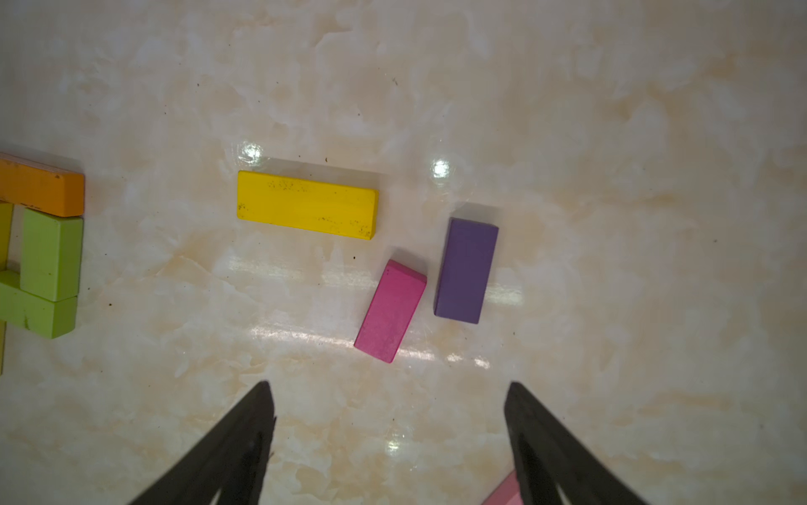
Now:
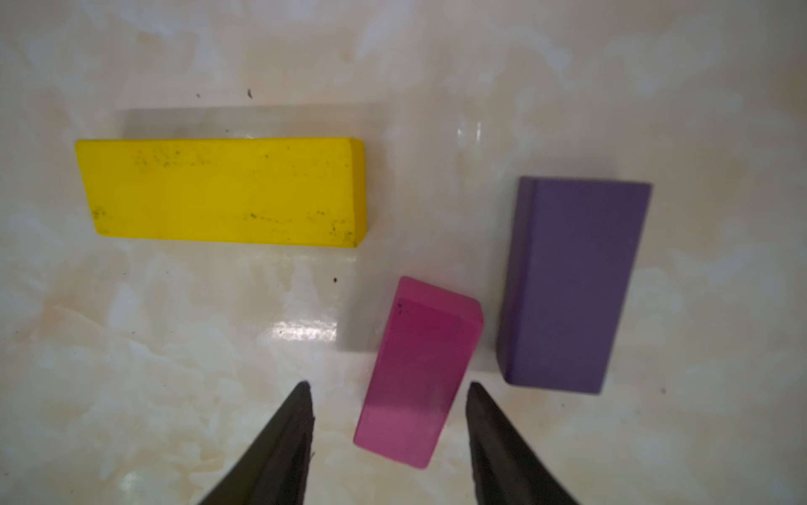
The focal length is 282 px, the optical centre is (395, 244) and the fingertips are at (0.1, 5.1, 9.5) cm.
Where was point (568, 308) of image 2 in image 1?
[464, 279]
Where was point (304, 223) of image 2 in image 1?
[347, 225]
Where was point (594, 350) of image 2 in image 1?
[475, 301]
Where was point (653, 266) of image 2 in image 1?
[508, 267]
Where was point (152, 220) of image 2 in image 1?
[270, 214]
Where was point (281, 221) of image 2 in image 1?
[337, 222]
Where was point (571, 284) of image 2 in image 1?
[465, 268]
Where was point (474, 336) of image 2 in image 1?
[421, 291]
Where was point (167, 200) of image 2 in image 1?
[281, 205]
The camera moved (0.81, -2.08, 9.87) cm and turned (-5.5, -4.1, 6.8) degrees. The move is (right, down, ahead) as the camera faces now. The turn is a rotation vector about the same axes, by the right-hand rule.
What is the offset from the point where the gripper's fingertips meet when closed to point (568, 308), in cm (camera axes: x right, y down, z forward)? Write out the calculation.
In image 1: (464, 279)
Lens distortion: small
Corrected for the turn = (464, 279) rotated by (5.5, 4.1, -6.8) degrees = (487, 243)
Parallax in x = 487 - 568 = -81 px
Pixels from centre = 487 - 395 = 92 px
Depth = (focal length · move right - pixels from centre · move ahead) / parallax = (282 · 0.81 - 92 · 9.87) / (-81) = (228.42 - 908.04) / (-81) = -679.62 / (-81) = 8.4 cm
Right of the camera = (x - centre x) · depth / focal length = (568 - 395) · 8.4 / 282 = 5.2 cm
Down from the camera = (y - centre y) · depth / focal length = (308 - 244) · 8.4 / 282 = 1.9 cm
From the fingertips = (right, down, depth) - fingertips = (5.2, 1.9, 8.4) - (0.1, 5.1, 9.5) = (5.1, -3.2, -1.1) cm
Between the fingers? no
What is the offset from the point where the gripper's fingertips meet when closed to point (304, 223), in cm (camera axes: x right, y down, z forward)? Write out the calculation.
In image 1: (347, 225)
Lens distortion: small
Corrected for the turn = (347, 225) rotated by (5.5, 4.1, -6.8) degrees = (364, 203)
Parallax in x = 364 - 304 = 60 px
Pixels from centre = 364 - 395 = -31 px
Depth = (focal length · move right - pixels from centre · move ahead) / parallax = (282 · 0.81 - (-31) · 9.87) / 60 = (228.42 - (-305.97)) / 60 = 534.39 / 60 = 8.9 cm
Right of the camera = (x - centre x) · depth / focal length = (304 - 395) · 8.9 / 282 = -2.9 cm
Down from the camera = (y - centre y) · depth / focal length = (223 - 244) · 8.9 / 282 = -0.7 cm
From the fingertips = (right, down, depth) - fingertips = (-2.9, -0.7, 8.9) - (0.1, 5.1, 9.5) = (-3.0, -5.8, -0.6) cm
Between the fingers? no
